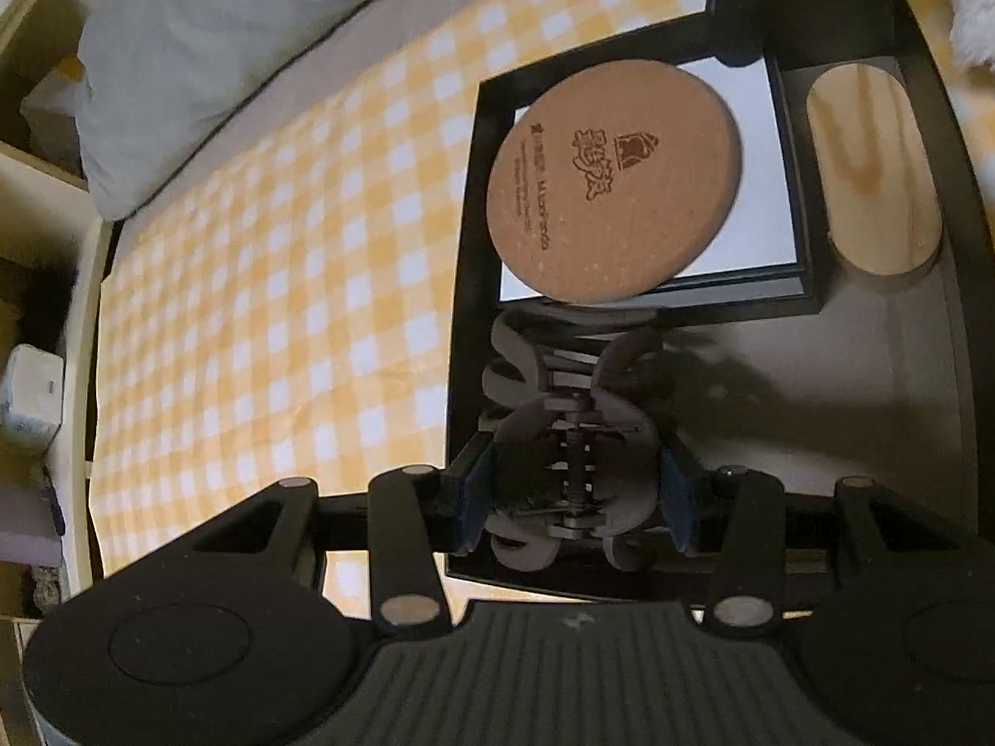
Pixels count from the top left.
Input: in the image, relative to the black-framed white square, is the round cork coaster at pixel (617, 183) left or right? Return JSON.
Output: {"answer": "left"}
Input: Compared with 63mm, is the round cork coaster at pixel (617, 183) narrower? Return JSON.
Output: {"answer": false}
Input: Can you tell me if the black tray at pixel (979, 247) is right or left of the black-framed white square in this shot? Return JSON.
Output: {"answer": "right"}
